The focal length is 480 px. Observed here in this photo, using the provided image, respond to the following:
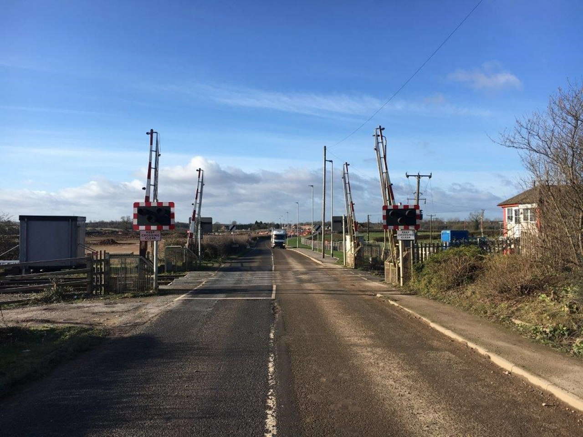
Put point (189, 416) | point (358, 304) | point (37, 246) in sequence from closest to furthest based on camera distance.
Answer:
1. point (189, 416)
2. point (358, 304)
3. point (37, 246)

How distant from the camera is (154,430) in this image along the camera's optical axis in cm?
481

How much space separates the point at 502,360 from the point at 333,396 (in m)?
2.96

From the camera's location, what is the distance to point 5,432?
477cm

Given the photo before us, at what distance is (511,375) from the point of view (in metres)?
6.69

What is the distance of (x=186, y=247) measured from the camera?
32719mm

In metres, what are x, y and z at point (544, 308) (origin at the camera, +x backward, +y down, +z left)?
(-9.46, 1.77, -4.93)

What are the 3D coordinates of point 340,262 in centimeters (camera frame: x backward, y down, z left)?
(-3912, 359, -395)

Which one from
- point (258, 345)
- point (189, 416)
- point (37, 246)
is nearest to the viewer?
point (189, 416)

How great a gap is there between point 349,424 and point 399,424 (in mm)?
520

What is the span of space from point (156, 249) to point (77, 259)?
109 inches

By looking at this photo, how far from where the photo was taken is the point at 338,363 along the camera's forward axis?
731 centimetres

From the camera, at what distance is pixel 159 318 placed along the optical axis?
449 inches

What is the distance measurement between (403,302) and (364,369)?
7.07 meters

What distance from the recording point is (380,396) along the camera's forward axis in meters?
5.82

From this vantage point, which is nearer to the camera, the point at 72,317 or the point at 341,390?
the point at 341,390

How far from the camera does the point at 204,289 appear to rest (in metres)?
17.9

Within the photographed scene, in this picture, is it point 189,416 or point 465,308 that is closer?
point 189,416

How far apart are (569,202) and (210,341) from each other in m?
7.52

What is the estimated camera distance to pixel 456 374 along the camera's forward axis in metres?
6.76

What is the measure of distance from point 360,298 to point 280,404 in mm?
10067

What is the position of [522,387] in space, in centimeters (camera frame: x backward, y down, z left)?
(-616, 215, -293)

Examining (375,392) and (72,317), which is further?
(72,317)
